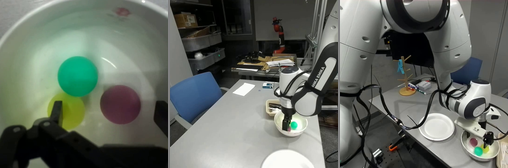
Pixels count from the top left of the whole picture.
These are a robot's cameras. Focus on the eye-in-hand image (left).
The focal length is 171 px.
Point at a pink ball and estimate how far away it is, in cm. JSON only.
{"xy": [120, 104], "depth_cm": 18.6}
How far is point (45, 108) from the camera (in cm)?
20.2
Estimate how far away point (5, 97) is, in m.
0.163
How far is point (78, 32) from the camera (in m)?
0.162
